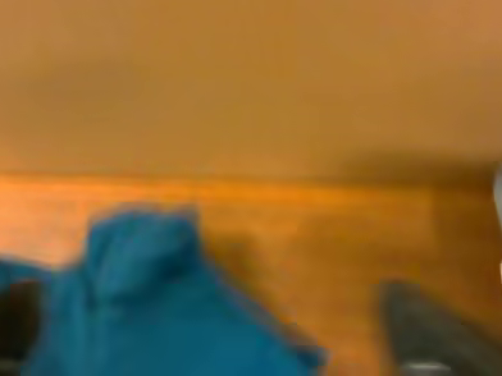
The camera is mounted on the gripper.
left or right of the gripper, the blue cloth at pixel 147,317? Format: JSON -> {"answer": "left"}
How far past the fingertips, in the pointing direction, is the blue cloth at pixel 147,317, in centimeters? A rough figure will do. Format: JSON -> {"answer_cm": 12}
